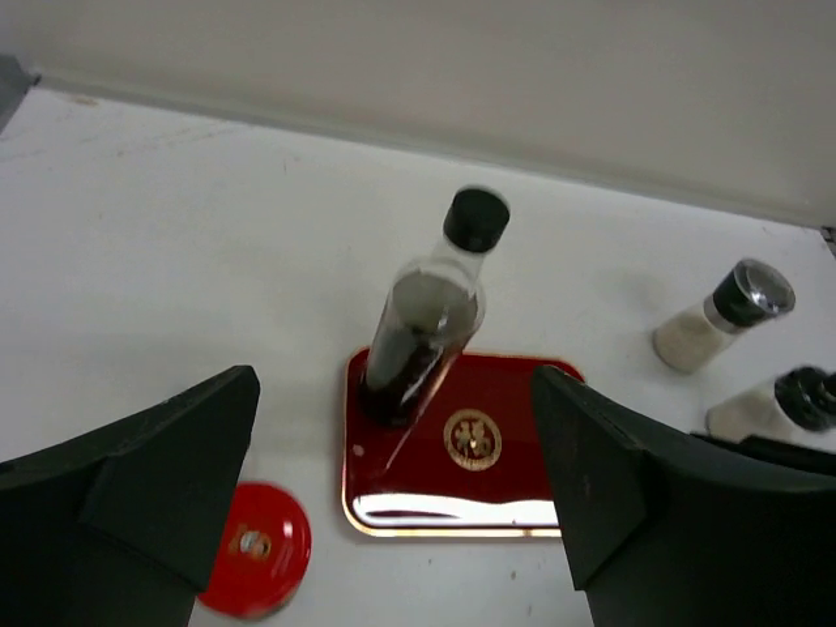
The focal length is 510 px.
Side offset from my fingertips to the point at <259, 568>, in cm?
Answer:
7.3 left
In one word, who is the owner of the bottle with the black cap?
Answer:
Unknown
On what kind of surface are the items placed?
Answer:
A plain white or pale grey surface.
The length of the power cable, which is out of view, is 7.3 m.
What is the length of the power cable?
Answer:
The power cable is 7.3 m long.
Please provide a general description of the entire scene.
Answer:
A clear bottle with a black cap and dark contents stands on a red rectangular tray with a gold-coloured rim and emblem. A round red object lies to the left, and two dark-capped containers with pale contents stand to the right. Two dark gripper fingers reach in from the lower part of the view.
